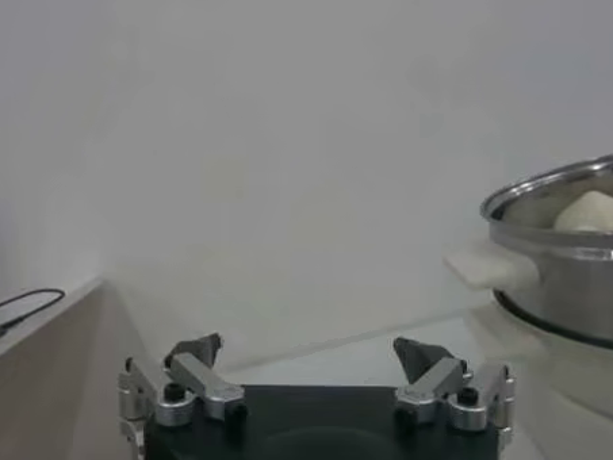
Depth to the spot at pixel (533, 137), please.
about 62.7 centimetres
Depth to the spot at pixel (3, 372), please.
about 72.4 centimetres
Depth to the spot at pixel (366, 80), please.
about 62.6 centimetres
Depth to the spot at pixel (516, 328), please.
about 33.2 centimetres
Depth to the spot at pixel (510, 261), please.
about 31.0 centimetres
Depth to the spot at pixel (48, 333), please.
about 70.5 centimetres
